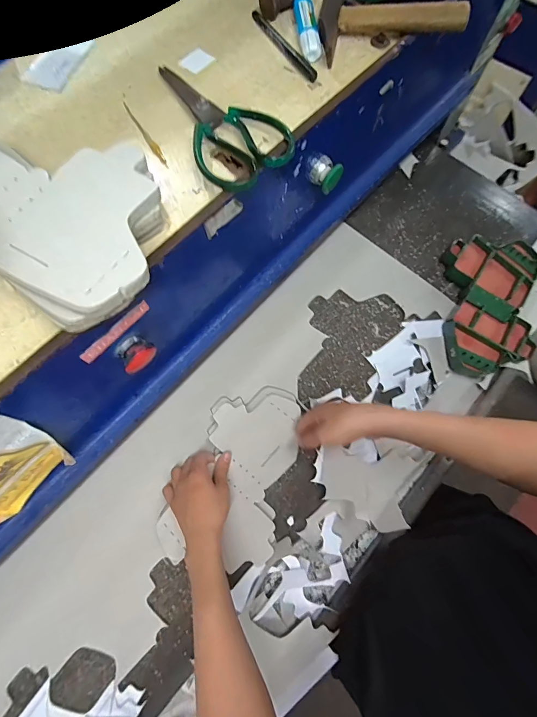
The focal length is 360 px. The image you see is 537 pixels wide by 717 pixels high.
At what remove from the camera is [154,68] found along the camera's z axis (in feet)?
1.418

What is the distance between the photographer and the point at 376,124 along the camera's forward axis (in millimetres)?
514

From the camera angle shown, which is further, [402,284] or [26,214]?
[402,284]

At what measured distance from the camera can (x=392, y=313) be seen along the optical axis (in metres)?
0.682

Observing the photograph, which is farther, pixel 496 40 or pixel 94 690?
pixel 496 40

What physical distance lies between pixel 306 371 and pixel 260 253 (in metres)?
0.232

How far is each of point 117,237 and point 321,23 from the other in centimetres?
36.8

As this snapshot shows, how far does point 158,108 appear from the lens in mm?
410

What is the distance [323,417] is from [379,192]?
53.5cm

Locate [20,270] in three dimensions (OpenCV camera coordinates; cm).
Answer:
(-20.0, -7.0, 29.2)

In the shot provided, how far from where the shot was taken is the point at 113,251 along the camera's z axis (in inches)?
11.80

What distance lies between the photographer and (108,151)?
342mm

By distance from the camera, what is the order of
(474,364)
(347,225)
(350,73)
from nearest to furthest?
(350,73), (474,364), (347,225)

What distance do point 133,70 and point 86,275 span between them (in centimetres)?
31.1

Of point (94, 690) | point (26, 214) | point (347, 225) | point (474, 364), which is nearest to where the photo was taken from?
point (26, 214)

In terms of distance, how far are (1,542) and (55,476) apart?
0.310 feet

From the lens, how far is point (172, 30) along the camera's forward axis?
453 millimetres

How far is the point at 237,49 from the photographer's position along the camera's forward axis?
17.33 inches

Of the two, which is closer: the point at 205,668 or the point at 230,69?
the point at 205,668

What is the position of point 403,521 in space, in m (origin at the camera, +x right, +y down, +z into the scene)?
(0.211, 0.254, 0.572)

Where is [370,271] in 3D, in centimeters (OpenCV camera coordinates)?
(19.6, -16.7, 70.1)

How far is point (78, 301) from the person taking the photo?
28.2 cm

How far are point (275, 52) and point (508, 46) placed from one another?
1.143 metres
